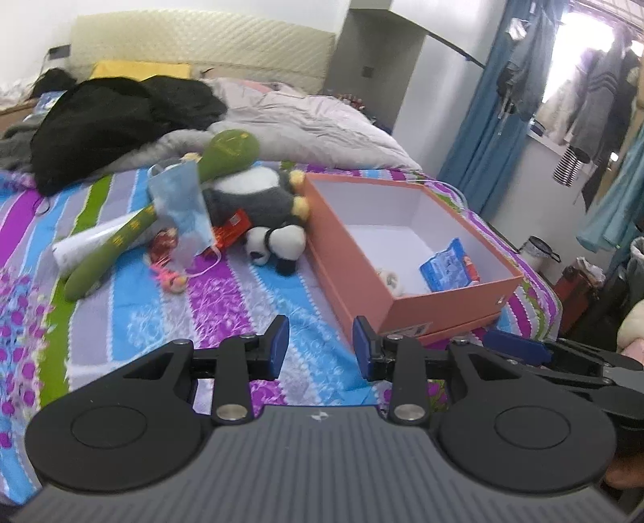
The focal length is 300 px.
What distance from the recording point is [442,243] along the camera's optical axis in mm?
634

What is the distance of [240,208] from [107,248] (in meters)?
0.233

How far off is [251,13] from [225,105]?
3.837 feet

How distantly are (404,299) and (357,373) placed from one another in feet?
0.377

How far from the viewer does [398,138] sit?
2077 mm

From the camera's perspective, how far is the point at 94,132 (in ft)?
1.587

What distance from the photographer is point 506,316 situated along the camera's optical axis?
0.512m

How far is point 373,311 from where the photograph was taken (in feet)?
1.173

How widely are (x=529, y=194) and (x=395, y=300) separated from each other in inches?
91.63

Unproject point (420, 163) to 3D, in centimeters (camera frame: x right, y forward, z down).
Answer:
(82.5, 235.1, -74.8)

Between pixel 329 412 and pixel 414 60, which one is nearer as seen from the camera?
pixel 329 412

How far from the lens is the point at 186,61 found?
147.4 cm

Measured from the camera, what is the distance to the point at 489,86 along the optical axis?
1.928 meters

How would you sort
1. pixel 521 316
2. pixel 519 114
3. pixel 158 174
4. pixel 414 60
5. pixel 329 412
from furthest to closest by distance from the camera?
pixel 414 60 > pixel 519 114 > pixel 521 316 > pixel 158 174 > pixel 329 412

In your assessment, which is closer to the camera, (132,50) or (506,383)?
(506,383)

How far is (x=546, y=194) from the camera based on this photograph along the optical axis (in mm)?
1819

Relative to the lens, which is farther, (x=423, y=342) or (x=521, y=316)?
(x=521, y=316)

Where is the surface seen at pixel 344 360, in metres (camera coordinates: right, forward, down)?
(0.030, 0.367, 0.138)

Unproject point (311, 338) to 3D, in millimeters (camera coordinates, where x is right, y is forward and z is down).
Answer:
(-13, 387, 113)

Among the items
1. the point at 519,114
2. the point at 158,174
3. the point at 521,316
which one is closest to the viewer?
the point at 158,174

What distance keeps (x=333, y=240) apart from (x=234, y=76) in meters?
1.769

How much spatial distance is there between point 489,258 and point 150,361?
1.890ft

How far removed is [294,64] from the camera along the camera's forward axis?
1.791 metres
